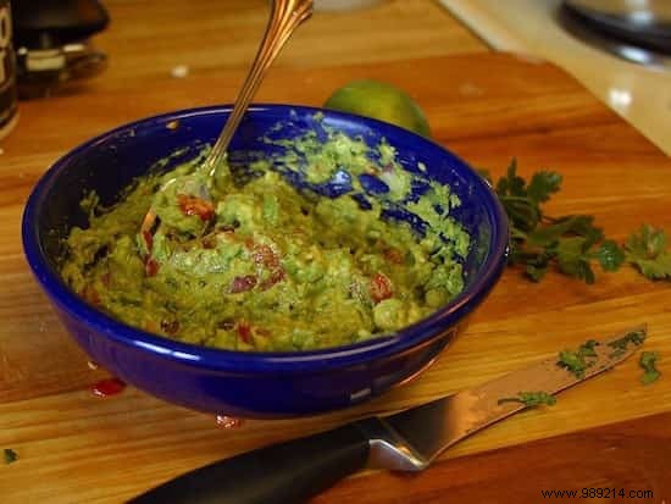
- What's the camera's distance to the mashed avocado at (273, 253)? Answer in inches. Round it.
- 22in.
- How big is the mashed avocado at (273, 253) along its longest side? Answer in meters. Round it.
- 0.16m.
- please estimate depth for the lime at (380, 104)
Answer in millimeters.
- 668mm.
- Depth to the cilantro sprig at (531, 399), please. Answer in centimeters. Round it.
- 55cm.
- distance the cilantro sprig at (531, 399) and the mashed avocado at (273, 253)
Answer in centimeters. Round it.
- 11cm.
